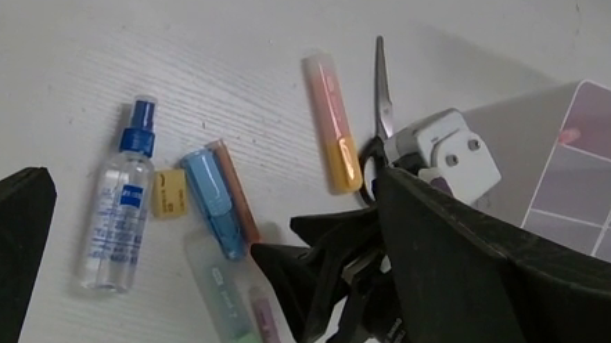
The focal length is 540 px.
The distance separating the scissors located at (384, 112) from the fingertips is 36.2 centimeters.
With respect to the gripper tips, the lateral displacement of the thin pink pen located at (261, 302) is 2.5 centimeters to the right.
Lining my fingers up with the bottle located at (110, 260) takes a sideways move of 7.2 centimeters to the left.
The Euclidean distance from the gripper fingertips to the blue marker located at (201, 168) is 24.0 centimeters.
